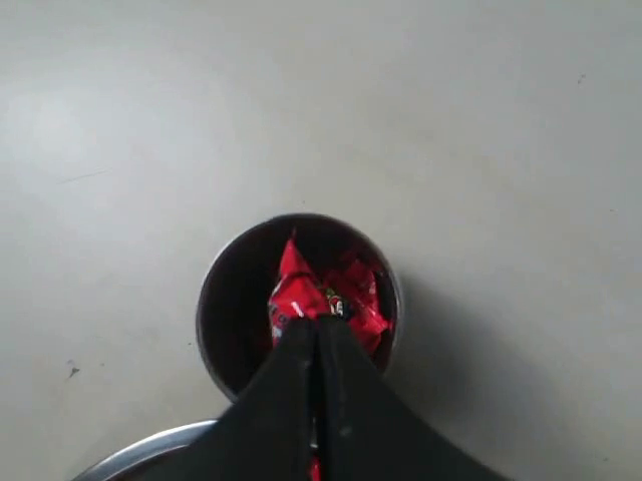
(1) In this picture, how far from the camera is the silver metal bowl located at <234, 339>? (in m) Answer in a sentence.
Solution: From the viewpoint of this photo, the silver metal bowl located at <234, 339> is 0.18 metres away.
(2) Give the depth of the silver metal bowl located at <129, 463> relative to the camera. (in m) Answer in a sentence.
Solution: The silver metal bowl located at <129, 463> has a depth from the camera of 0.19 metres.
